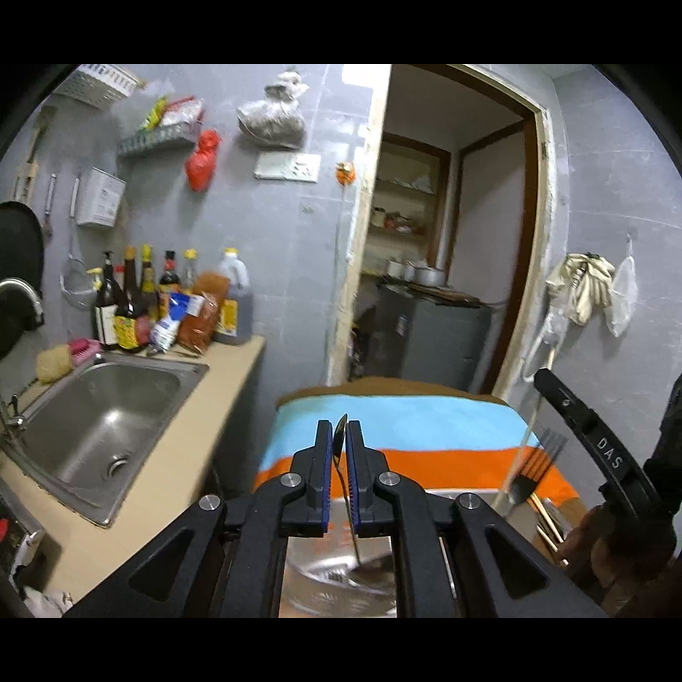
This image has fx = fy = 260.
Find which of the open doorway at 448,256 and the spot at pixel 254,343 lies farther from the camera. Farther: the open doorway at 448,256
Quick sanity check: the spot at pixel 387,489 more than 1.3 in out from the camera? yes
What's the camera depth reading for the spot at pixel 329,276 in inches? Somewhere near 28.0 in.
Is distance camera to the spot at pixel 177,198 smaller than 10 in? no
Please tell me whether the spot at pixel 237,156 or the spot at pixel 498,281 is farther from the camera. It's the spot at pixel 498,281.
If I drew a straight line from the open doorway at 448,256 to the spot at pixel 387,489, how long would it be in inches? 80.3 in or so.
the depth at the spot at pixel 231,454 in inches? It's roughly 35.8 in from the lens.
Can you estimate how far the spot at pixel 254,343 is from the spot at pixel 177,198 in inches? Around 20.4 in.
